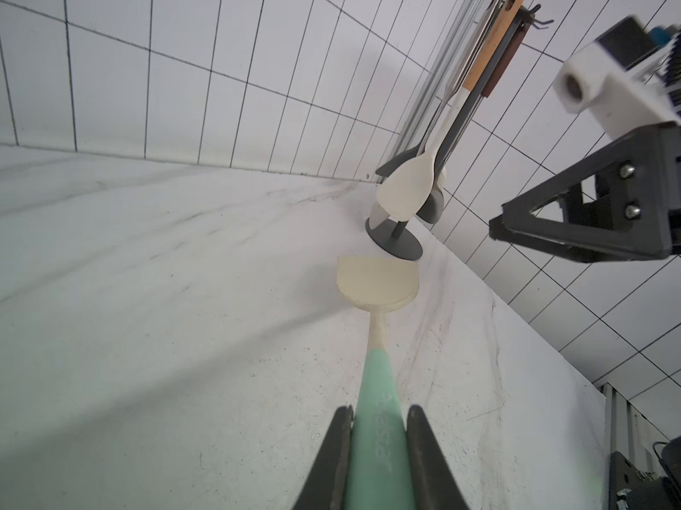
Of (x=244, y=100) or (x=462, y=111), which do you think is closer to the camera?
(x=462, y=111)

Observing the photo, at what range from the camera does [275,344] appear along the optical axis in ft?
1.016

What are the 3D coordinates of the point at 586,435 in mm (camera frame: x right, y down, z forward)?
(378, 261, 403)

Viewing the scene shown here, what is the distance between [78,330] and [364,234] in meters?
0.421

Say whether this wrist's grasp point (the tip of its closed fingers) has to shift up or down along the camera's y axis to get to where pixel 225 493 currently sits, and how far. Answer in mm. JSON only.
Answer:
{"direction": "down", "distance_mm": 106}

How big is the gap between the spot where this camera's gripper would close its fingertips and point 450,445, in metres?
0.277

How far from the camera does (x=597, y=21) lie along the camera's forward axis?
0.496m

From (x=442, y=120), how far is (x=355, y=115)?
0.267 meters

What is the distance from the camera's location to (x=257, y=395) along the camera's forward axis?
26.6 cm

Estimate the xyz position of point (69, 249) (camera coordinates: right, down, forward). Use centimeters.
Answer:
(-25.3, -0.5, 29.9)

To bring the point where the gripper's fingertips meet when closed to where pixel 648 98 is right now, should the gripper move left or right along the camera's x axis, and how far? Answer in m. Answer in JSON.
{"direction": "right", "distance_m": 0.180}

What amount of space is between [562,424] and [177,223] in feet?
1.977

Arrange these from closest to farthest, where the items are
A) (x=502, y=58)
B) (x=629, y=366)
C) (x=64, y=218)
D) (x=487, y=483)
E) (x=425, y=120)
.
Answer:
(x=487, y=483) → (x=64, y=218) → (x=502, y=58) → (x=629, y=366) → (x=425, y=120)

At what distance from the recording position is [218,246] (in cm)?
38.1

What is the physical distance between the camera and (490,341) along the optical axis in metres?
0.479

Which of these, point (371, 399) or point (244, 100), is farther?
point (244, 100)

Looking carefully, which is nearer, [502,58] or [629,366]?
[502,58]

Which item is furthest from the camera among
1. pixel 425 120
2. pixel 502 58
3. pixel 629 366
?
pixel 425 120

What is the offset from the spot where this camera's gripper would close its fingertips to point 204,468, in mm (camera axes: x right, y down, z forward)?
(-106, 92, 121)

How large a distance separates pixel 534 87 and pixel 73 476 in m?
0.843

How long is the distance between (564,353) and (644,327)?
0.155m

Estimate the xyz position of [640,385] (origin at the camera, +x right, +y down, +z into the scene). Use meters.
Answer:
(0.599, 0.245, 0.512)

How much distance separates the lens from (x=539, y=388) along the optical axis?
0.439 meters

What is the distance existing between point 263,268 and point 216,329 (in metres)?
0.105

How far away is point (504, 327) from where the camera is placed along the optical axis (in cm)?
53.6

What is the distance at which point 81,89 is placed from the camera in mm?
405

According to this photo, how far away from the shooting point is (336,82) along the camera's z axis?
605 millimetres
